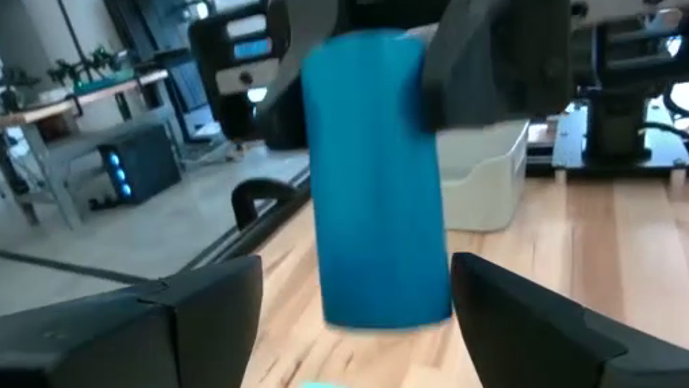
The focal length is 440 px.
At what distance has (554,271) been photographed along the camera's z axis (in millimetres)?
385

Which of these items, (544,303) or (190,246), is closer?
(544,303)

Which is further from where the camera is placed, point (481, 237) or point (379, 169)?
point (481, 237)

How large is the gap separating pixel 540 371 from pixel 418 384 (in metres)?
0.249

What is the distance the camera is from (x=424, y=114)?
100 millimetres

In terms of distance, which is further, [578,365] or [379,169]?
[379,169]

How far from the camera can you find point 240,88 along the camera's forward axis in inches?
7.33

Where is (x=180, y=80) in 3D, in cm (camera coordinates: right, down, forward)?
(-154.7, -107.2, 403.9)

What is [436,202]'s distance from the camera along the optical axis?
3.89 inches

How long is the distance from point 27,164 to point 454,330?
363.8cm

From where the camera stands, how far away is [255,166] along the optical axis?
3415 mm

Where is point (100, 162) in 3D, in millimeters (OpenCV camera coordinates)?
(-1857, -238, 3210)

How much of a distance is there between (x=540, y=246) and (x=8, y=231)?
383.7 centimetres

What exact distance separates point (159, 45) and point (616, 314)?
4.412m

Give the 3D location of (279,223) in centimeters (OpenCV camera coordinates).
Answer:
(-8.3, 3.8, 55.3)

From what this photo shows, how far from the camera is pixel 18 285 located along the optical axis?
230.3cm

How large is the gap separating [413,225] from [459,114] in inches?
1.14

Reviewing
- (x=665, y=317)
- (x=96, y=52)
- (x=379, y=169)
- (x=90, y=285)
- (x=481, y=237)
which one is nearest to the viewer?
(x=379, y=169)

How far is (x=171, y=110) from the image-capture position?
3620 mm

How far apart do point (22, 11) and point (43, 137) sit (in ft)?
4.324

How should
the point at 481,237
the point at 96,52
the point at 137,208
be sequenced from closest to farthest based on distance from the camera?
the point at 481,237 < the point at 137,208 < the point at 96,52

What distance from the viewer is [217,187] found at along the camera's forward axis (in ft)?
10.333

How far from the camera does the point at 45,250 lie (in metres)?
2.691
